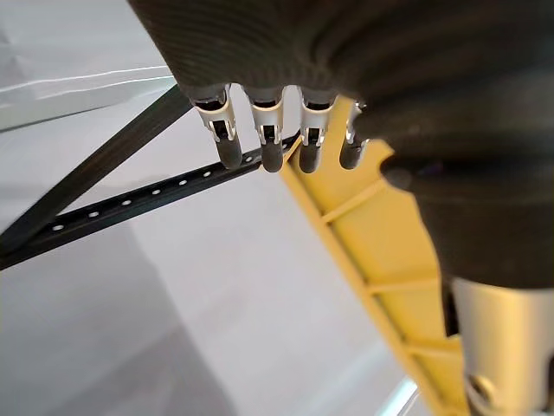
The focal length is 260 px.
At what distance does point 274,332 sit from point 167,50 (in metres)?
0.860

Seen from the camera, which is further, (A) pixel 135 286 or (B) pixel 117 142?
(A) pixel 135 286

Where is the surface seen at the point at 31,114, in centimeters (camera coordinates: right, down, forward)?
(-71.4, -27.7, 72.3)

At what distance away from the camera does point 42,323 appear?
1.955ft

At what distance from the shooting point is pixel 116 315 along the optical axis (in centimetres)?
66.1

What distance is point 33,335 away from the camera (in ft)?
1.907

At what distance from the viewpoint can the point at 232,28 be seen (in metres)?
0.063

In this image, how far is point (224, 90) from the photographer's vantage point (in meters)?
0.103

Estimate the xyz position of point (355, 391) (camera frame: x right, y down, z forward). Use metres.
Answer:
(0.234, 0.598, 0.881)

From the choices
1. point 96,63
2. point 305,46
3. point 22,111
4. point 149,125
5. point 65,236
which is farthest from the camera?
point 96,63

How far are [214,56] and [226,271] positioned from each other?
794 mm

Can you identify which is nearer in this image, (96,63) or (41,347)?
(41,347)

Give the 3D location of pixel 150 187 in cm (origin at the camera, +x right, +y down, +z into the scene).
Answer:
(-27.9, -5.5, 53.5)

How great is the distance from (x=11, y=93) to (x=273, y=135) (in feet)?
3.241

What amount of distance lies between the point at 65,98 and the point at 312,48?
1026 millimetres

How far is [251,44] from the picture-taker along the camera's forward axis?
0.220 feet

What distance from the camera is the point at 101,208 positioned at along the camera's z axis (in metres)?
0.478

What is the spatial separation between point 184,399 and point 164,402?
1.86 inches

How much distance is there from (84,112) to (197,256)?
557mm

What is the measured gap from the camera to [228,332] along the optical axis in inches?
30.09

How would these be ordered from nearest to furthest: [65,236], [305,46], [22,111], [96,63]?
1. [305,46]
2. [65,236]
3. [22,111]
4. [96,63]

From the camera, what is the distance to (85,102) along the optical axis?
800mm

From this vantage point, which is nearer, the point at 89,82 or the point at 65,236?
the point at 65,236
